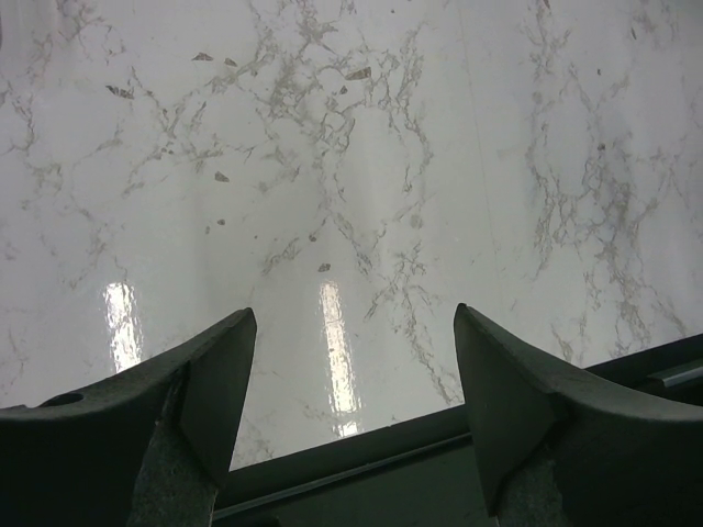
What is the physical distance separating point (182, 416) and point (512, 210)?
1.266 feet

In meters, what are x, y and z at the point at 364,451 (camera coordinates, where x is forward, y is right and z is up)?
(0.353, 0.006, -0.154)

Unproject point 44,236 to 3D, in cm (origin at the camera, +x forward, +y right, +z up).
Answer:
(28.0, -20.6, 1.9)

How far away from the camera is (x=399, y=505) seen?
356 mm

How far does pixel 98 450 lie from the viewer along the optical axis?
2.39 inches

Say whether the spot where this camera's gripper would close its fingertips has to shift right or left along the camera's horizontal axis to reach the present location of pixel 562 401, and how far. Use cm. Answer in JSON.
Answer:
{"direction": "right", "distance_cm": 3.6}

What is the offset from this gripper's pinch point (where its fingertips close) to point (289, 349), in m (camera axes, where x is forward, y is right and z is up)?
(0.185, -0.051, -0.047)

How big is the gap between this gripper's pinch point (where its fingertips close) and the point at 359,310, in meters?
0.207

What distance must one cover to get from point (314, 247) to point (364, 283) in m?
0.051

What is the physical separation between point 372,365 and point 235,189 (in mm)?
179

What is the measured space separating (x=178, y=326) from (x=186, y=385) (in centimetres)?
23.5

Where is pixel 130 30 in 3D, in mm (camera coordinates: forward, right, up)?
(304, -162, 168)

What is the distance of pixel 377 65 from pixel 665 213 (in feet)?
1.242

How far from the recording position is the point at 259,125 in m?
0.334

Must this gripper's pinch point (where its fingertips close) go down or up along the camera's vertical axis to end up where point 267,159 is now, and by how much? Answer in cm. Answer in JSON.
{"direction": "up", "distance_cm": 10.1}

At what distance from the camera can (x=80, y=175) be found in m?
0.289

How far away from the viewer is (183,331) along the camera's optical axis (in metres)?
0.308

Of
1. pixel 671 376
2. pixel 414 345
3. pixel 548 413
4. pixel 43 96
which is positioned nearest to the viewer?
pixel 548 413

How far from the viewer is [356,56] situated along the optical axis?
36.5 cm

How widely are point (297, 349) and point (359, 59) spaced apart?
24.8cm

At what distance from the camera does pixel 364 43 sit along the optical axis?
0.368m

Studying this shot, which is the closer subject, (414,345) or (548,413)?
(548,413)

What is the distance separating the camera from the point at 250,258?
32.7 centimetres

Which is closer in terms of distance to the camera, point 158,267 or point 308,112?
point 158,267

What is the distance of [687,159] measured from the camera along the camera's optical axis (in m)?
0.512

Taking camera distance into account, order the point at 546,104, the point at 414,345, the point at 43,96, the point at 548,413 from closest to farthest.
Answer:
1. the point at 548,413
2. the point at 43,96
3. the point at 414,345
4. the point at 546,104

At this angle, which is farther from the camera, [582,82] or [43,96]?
[582,82]
